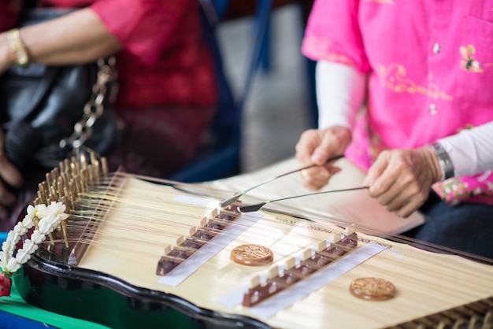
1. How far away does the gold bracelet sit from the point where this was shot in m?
1.59
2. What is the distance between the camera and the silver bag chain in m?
1.62
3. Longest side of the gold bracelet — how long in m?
0.06
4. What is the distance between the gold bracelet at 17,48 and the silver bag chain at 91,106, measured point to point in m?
0.15
